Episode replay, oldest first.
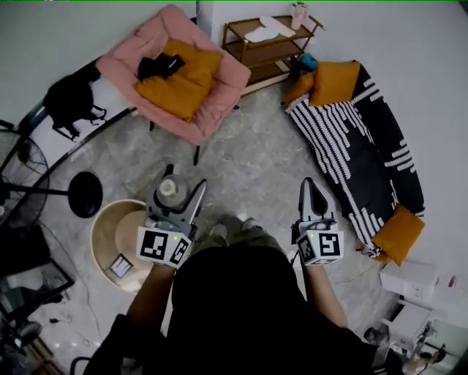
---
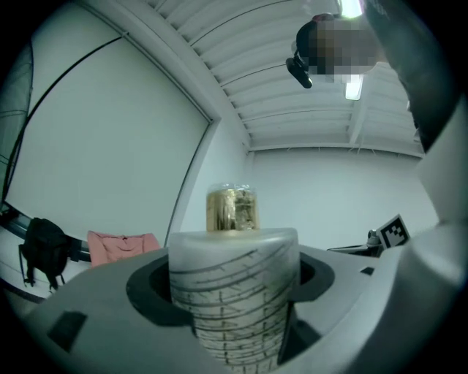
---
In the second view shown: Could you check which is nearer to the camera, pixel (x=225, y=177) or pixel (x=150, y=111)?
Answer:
Pixel (x=150, y=111).
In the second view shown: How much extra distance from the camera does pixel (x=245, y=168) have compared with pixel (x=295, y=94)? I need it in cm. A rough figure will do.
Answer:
111 cm.
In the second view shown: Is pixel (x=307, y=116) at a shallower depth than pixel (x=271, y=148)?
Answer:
Yes.
